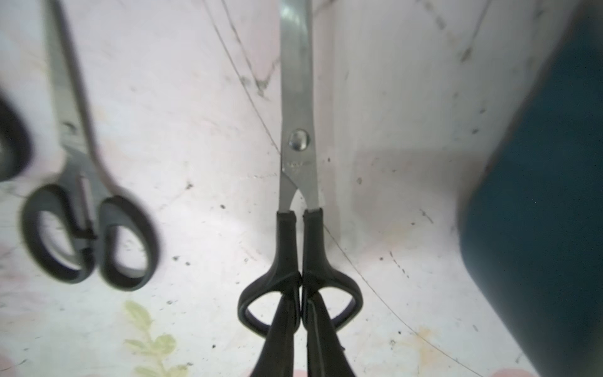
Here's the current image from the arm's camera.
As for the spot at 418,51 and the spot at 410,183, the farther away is the spot at 410,183.
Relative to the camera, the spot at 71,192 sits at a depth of 93 mm.
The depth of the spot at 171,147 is 87 mm.
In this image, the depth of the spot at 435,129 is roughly 82 mm.
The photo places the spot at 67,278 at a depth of 108 mm.
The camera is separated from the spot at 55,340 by 142 mm.
